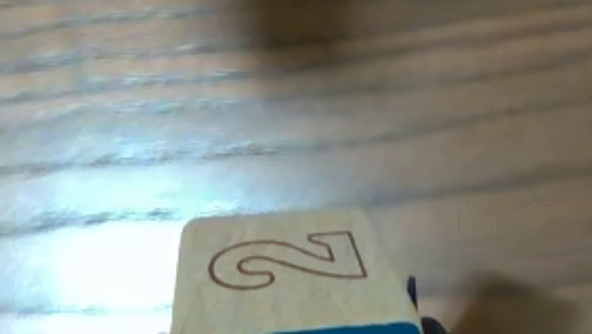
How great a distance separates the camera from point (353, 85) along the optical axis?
15.2 cm

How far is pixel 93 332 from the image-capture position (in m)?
0.170

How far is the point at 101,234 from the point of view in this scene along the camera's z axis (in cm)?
16.0

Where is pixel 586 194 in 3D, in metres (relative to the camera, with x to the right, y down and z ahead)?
(0.071, 0.006, 0.168)

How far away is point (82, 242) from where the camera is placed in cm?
16.0

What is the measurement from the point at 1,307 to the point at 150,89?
0.220 ft

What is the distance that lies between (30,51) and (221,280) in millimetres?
81

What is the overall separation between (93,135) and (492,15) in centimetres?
9.2

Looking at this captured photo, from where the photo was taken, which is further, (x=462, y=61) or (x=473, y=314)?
(x=473, y=314)

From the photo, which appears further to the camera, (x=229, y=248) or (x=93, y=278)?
(x=93, y=278)

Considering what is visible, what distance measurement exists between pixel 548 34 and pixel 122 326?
0.122 m

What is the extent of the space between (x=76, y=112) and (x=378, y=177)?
0.070m

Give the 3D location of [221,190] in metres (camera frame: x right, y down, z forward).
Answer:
(-0.017, 0.005, 0.159)

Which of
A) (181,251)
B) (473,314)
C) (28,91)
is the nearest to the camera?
(181,251)

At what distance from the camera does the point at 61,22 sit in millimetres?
141

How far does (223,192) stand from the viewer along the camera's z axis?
0.521ft

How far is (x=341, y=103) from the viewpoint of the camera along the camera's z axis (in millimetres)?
154

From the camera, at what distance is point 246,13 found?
0.144 meters

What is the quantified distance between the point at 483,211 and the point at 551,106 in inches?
1.16

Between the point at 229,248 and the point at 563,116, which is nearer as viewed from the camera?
the point at 229,248

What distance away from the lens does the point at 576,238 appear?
0.172 meters

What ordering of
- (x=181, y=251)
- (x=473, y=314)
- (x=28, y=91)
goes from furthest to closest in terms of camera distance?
(x=473, y=314) → (x=28, y=91) → (x=181, y=251)

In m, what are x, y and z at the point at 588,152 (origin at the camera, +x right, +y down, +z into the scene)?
(0.070, -0.004, 0.164)
